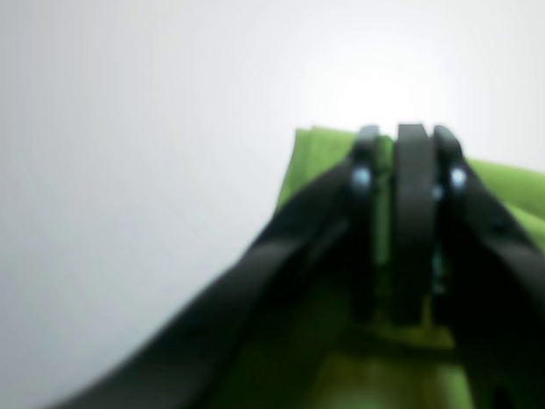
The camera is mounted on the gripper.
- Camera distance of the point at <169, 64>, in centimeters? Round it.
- 18 centimeters
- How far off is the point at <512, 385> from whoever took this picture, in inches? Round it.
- 3 inches
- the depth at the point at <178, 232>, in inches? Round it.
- 6 inches
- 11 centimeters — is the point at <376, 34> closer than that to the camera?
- no
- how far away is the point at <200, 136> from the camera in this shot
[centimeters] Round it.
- 17 centimeters
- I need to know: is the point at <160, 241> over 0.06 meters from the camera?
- yes
